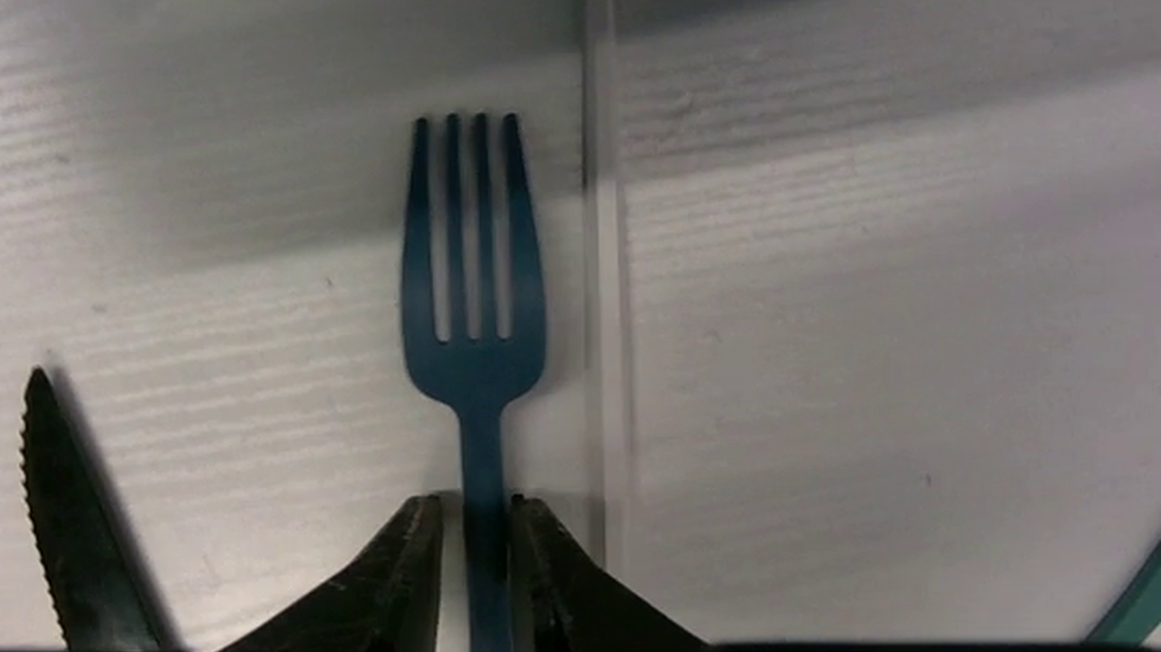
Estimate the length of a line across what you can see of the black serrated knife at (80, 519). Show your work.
True size ≈ 1.5 cm
Endpoints: (37, 538), (112, 506)
Apparent size = √((112 − 37)² + (538 − 506)²) = 82 px
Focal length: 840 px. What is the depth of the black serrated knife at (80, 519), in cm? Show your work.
Depth = focal length × true size / apparent size = 840 × 1.5 / 82 = 15.4 cm
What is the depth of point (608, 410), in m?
0.146
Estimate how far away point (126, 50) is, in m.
0.136
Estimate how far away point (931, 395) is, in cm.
14.4
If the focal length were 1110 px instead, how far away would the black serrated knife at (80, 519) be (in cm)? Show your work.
Depth = focal length × true size / apparent size = 1110 × 1.5 / 82 = 20.3 cm
